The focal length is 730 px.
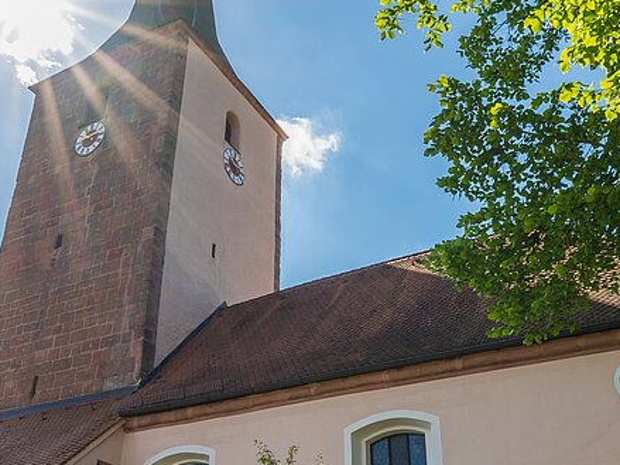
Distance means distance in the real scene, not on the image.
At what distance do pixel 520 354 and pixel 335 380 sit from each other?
10.6 feet

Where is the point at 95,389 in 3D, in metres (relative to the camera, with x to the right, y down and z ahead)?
(-4.56, 3.47, 16.41)

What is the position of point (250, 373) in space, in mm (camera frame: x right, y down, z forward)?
(-1058, 2734, 14008)

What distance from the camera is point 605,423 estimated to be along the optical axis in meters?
9.72

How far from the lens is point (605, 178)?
638cm

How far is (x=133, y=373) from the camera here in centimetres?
1596

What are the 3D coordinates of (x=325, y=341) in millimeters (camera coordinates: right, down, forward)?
(359, 2111, 13859)

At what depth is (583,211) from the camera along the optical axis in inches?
250

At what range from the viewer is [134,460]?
14171 millimetres

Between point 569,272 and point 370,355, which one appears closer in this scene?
point 569,272

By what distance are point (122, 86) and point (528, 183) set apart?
16.8 m

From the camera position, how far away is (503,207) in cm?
703

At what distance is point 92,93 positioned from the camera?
22.5m

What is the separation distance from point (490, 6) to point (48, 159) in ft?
54.7

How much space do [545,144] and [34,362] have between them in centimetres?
1454

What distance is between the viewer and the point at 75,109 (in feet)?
73.9

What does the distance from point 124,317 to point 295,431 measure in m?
6.13

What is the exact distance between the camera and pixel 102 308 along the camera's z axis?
1751 centimetres

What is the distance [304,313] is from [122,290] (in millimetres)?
4519
